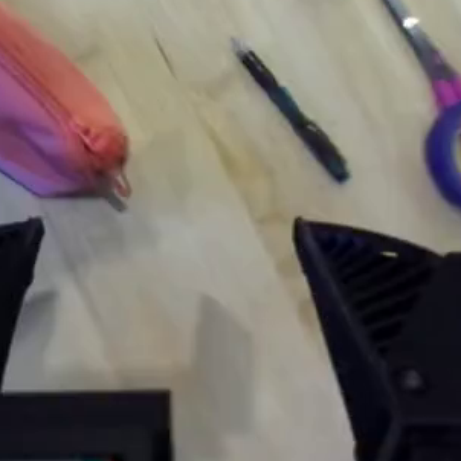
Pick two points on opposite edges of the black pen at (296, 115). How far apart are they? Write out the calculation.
Physical size ≈ 14.4 cm
Edge pixels: (233, 38), (347, 177)
Size in pixels = √((347 − 233)² + (177 − 38)²) = 180 px
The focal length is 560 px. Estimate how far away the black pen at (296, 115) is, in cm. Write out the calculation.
Depth = focal length × physical size ÷ size in pixels = 560 × 14.4 ÷ 180 = 44.8 cm
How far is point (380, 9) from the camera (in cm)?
49.3
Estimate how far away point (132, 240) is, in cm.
39.6
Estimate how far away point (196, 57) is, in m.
0.440
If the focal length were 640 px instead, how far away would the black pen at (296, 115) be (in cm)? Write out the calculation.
Depth = focal length × physical size ÷ size in pixels = 640 × 14.4 ÷ 180 = 51.2 cm
